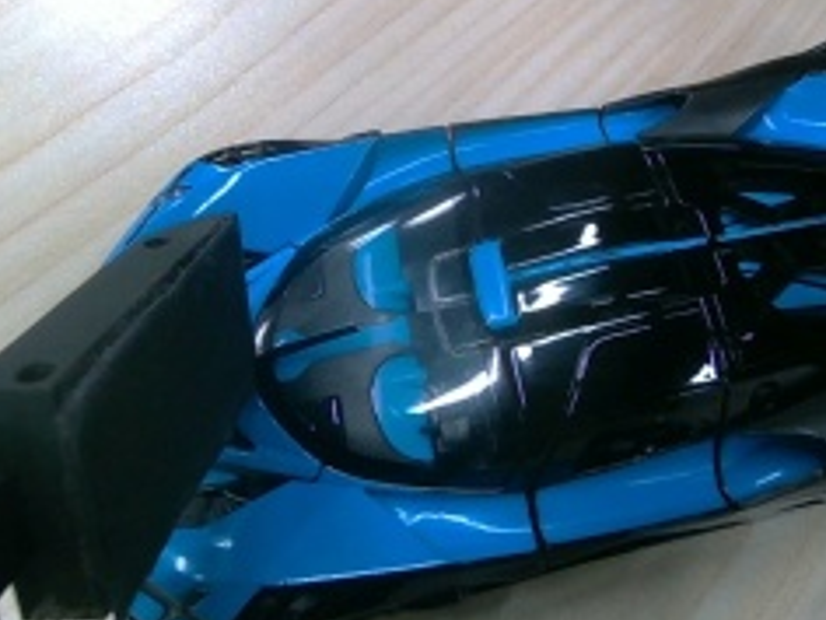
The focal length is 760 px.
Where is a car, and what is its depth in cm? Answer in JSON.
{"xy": [565, 302], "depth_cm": 9.3}
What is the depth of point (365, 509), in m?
0.091
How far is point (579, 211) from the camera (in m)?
0.100
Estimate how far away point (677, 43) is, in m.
0.160
